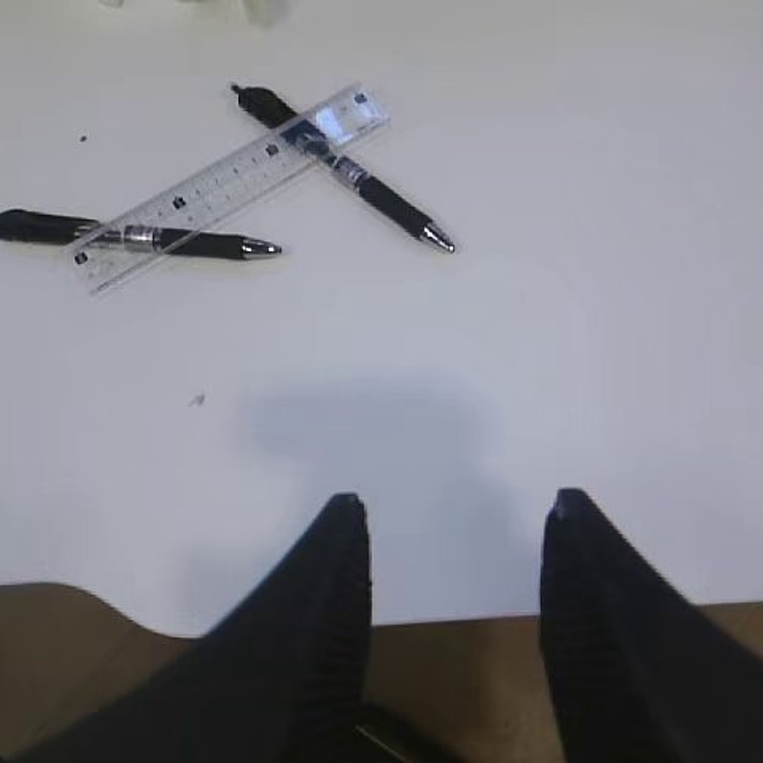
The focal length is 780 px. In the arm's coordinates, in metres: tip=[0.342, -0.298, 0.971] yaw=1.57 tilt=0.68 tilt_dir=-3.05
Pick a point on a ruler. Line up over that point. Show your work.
Ruler: pixel (269, 162)
Spot straight below the gripper: (477, 534)
Gap right in the picture ≈ -0.095 m
Gap up in the picture ≈ 0.172 m
Picture right, in the arm's axes = (cos(yaw), sin(yaw)) = (cos(1.57), sin(1.57)) = (0.001, 1.000)
Picture up, in the arm's axes = (-sin(yaw), cos(yaw)) = (-1.000, 0.001)
Move = gap right × picture right + gap up × picture up = -0.095 × (0.001, 1.000) + 0.172 × (-1.000, 0.001) = (-0.172, -0.095) m
New position = tip + move = (0.342, -0.298) + (-0.172, -0.095) = (0.170, -0.393) m
Distance to move = √((-0.172)² + (-0.095)²) = 0.196 m
Already lined up (within 0.02 m)? 0.196 ≥ 0.02, so no
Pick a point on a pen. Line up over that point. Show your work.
Pen: pixel (258, 102)
Spot straight below the gripper: (477, 534)
Gap right in the picture ≈ -0.104 m
Gap up in the picture ≈ 0.209 m
Picture right, in the arm's axes = (cos(yaw), sin(yaw)) = (cos(1.57), sin(1.57)) = (0.001, 1.000)
Picture up, in the arm's axes = (-sin(yaw), cos(yaw)) = (-1.000, 0.001)
Move = gap right × picture right + gap up × picture up = -0.104 × (0.001, 1.000) + 0.209 × (-1.000, 0.001) = (-0.209, -0.104) m
New position = tip + move = (0.342, -0.298) + (-0.209, -0.104) = (0.133, -0.402) m
Distance to move = √((-0.209)² + (-0.104)²) = 0.233 m
Already lined up (within 0.02 m)? 0.233 ≥ 0.02, so no
